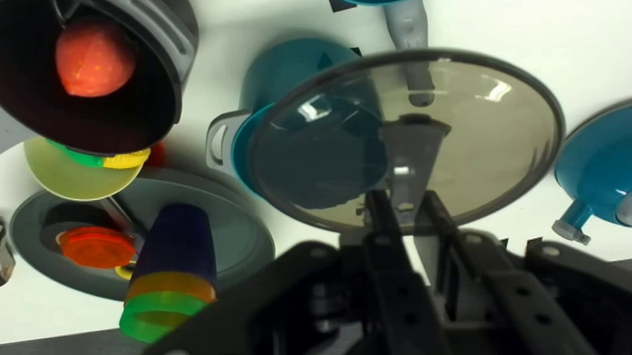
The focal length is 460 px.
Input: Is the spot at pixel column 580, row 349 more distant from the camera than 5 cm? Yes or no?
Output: Yes
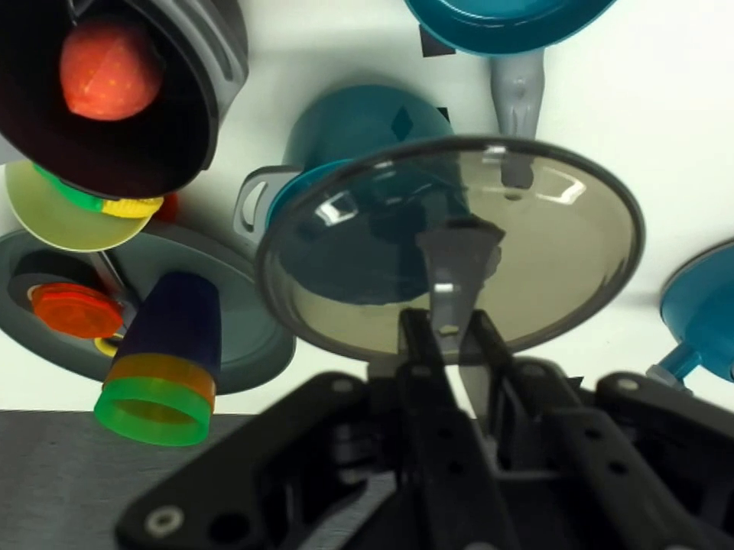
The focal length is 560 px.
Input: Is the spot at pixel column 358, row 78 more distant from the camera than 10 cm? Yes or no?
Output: Yes
